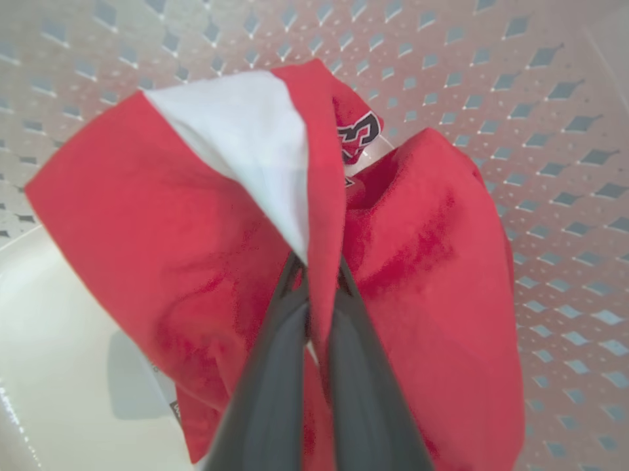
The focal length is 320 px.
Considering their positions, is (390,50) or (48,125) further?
(390,50)

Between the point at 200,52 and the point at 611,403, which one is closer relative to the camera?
the point at 200,52

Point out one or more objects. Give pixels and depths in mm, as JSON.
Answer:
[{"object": "basket floor", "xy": [36, 341], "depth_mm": 163}]

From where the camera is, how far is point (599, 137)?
95 mm

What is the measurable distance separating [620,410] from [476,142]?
11.8 centimetres

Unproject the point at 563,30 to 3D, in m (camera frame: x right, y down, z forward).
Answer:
(0.073, -0.060, 0.086)

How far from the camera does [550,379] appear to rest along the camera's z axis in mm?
141

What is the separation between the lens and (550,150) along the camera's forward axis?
4.34 inches

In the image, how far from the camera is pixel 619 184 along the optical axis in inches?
3.83

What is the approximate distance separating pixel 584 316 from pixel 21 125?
0.691ft

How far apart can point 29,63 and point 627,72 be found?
0.520 feet

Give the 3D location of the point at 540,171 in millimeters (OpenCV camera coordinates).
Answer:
(87, -25, 117)

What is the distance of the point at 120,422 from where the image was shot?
0.545 feet

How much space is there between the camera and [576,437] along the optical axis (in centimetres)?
12.3

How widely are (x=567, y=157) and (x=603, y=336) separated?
0.242 feet

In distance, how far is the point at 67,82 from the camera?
8.6cm

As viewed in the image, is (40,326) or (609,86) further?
(40,326)

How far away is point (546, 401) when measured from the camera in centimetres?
13.8
